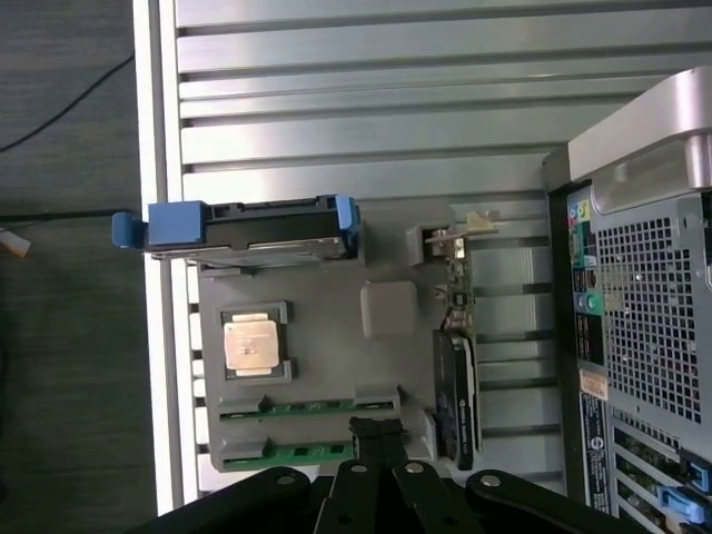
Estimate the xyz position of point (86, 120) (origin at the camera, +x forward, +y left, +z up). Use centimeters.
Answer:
(125.2, 77.7, 43.8)

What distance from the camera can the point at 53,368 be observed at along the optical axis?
3.999ft

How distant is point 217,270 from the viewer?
32.8 cm

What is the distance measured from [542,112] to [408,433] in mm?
292

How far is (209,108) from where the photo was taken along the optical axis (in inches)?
14.86

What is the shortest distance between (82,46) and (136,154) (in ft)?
1.21

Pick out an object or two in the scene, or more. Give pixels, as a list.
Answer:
- dark cable (68, 109)

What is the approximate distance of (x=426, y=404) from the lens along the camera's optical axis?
0.36m

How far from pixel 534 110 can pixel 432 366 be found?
23.4 cm

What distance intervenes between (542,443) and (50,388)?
52.64 inches

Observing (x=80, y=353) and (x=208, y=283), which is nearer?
(x=208, y=283)

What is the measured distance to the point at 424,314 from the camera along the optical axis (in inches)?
14.23

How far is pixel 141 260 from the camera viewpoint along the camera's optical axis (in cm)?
122.2

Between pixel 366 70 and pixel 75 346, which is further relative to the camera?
pixel 75 346

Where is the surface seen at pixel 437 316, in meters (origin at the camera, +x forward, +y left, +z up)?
(0.360, -0.068, -0.036)

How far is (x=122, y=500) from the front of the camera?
3.921ft

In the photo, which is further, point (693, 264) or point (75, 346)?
point (75, 346)

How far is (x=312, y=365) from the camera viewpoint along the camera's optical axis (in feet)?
1.19
